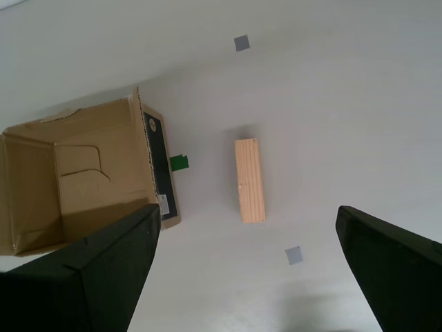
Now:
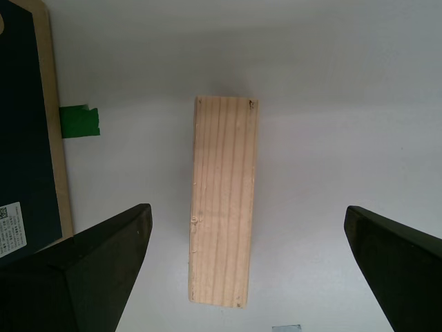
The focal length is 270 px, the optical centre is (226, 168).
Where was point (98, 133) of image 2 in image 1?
[188, 166]
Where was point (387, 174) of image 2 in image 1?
[322, 162]
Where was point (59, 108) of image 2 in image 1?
[169, 158]
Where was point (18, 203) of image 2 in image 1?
[165, 195]
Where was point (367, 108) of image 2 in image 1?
[306, 135]
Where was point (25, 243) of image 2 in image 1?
[169, 213]
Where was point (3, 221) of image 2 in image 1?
[163, 201]
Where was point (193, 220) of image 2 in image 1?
[239, 188]
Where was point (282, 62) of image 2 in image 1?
[266, 123]
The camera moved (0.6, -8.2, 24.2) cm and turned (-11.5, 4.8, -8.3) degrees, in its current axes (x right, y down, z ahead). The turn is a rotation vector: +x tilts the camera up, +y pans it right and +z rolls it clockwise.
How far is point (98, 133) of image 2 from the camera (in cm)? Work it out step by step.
Same point in image 1: (188, 166)
Lens distortion: small
With the camera's turn undone = (188, 166) rotated by (11.5, -4.8, 8.3) degrees = (168, 103)
Disparity in x = 168 − 98 = 70 px
Pixels from centre = 168 − 226 = -58 px
Depth = (focal length × move right − pixels from centre × move ahead) ÷ disparity = (270 × 0.6 − (-58) × 24.2) ÷ 70 = (162 − (-1403.6)) ÷ 70 = 1565.6 ÷ 70 = 22.4 cm
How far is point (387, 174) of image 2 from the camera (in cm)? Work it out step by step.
Same point in image 1: (322, 162)
Lens distortion: small
With the camera's turn undone = (322, 162) rotated by (11.5, -4.8, 8.3) degrees = (303, 120)
Disparity in x = 303 − 387 = -84 px
Pixels from centre = 303 − 226 = 77 px
Depth = (focal length × move right − pixels from centre × move ahead) ÷ disparity = (270 × 0.6 − 77 × 24.2) ÷ (-84) = (162 − 1863.4) ÷ (-84) = -1701.4 ÷ (-84) = 20.3 cm
